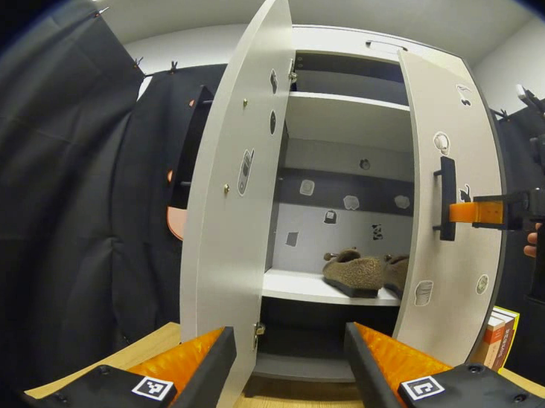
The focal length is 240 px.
So how far away from us is the surface at 319,65 in this picture (centimetres)? Tell me briefly. -> Maybe 62.2 centimeters.
Would the shoe cabinet at 336,120 be more than 100 centimeters from the camera in this shot? -> No.
What is the Euclidean distance between the shoe cabinet at 336,120 and the surface at 345,141 (centimetres)? Tell me briefly. -> Estimated: 15.2 centimeters.
